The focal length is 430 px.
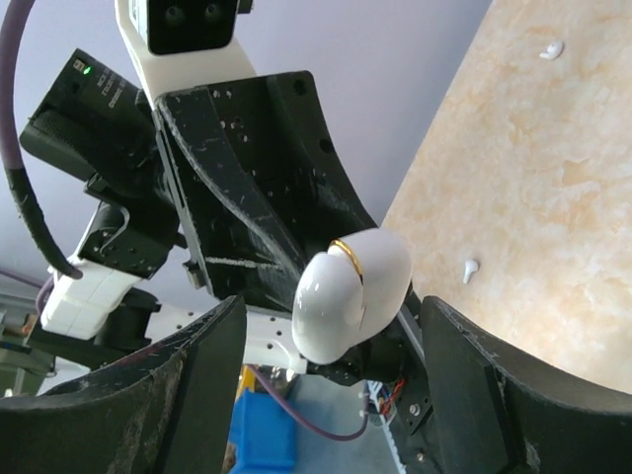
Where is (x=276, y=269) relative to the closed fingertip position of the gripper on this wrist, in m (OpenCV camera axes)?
(-0.023, -0.008, 0.037)

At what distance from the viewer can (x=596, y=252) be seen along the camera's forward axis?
364 millimetres

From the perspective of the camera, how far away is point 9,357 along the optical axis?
2.504 feet

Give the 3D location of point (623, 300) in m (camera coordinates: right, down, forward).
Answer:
(0.252, 0.052, 0.331)

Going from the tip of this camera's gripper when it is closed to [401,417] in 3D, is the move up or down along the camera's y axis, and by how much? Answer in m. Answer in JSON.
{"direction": "down", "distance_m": 0.215}

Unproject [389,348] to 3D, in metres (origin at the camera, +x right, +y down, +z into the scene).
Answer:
(0.100, 0.151, 0.573)

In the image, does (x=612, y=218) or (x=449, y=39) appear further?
(x=449, y=39)

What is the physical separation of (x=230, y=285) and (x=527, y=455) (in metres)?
0.168

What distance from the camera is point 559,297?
38.7 centimetres

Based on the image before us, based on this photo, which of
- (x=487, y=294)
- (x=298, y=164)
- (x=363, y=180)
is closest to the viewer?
(x=298, y=164)

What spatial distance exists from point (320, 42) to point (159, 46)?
21.19 inches

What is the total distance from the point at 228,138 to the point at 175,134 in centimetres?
3.0

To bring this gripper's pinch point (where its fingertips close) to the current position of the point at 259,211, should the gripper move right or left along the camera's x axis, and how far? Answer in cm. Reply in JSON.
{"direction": "left", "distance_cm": 2.9}

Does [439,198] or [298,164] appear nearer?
[298,164]

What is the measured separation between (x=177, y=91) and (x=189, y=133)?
19 mm

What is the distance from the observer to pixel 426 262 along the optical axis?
1.994 ft

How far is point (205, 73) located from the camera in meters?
0.208

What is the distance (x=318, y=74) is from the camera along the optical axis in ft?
2.299

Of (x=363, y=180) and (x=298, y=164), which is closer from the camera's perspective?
(x=298, y=164)

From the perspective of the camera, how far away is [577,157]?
409 mm

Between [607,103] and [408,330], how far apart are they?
36.3 centimetres

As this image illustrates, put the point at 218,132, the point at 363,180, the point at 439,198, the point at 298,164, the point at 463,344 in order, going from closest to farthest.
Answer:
the point at 463,344
the point at 218,132
the point at 298,164
the point at 439,198
the point at 363,180

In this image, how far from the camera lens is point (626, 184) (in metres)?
0.354

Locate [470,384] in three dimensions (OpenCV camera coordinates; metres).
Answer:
(0.033, 0.031, 0.088)

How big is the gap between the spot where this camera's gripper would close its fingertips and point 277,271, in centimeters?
4.4

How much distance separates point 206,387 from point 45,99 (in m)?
0.204

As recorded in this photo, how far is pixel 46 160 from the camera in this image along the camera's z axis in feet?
0.892
